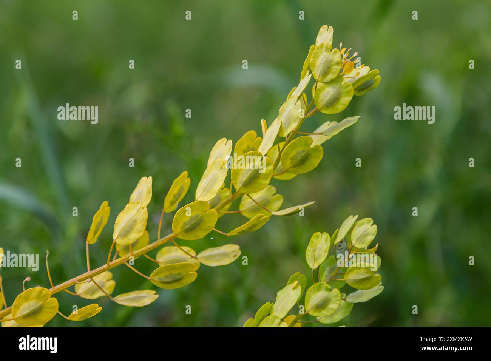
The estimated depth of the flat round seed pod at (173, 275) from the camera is 20 cm.
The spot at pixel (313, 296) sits 20 cm from the camera.
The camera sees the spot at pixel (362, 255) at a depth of 21 cm.
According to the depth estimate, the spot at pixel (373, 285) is 20 cm from the camera.
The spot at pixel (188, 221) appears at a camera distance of 19 cm.
